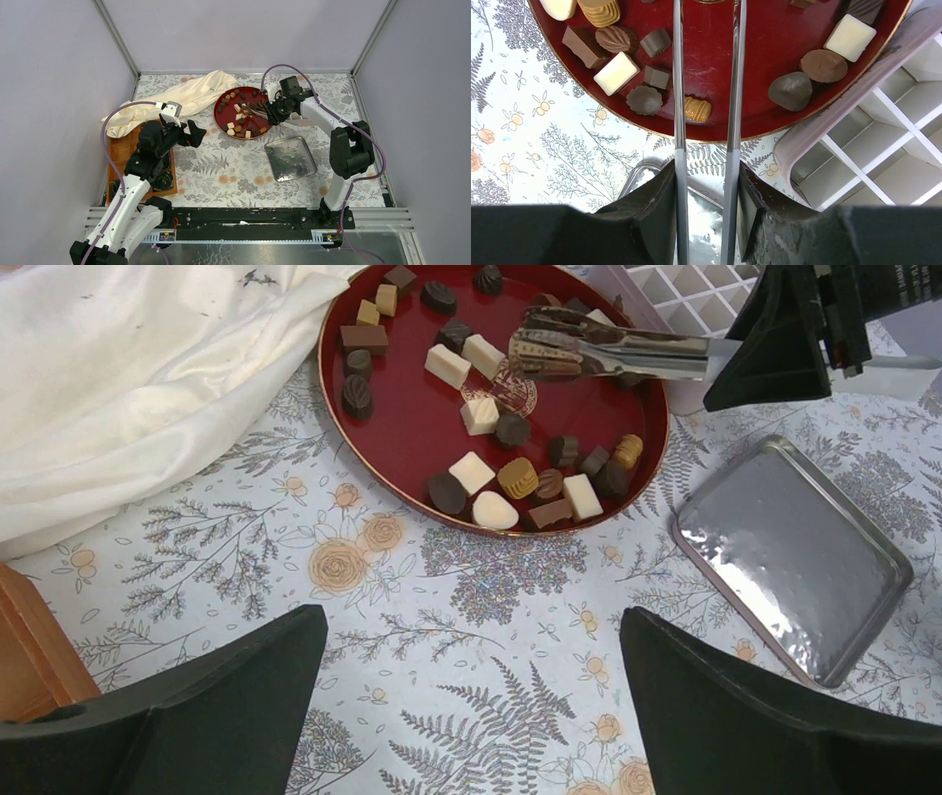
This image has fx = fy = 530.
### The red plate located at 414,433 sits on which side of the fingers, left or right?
That's left.

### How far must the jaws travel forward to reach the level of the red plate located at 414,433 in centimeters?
Estimated 25.6 centimetres.

